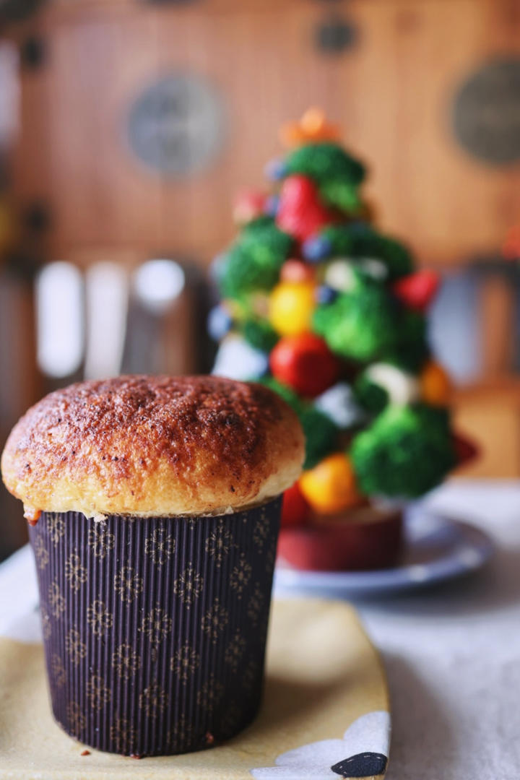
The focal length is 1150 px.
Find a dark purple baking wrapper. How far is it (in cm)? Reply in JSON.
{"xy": [154, 625], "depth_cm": 36.7}
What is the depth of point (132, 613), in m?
0.37
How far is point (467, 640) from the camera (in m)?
0.45
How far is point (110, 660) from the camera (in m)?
0.37
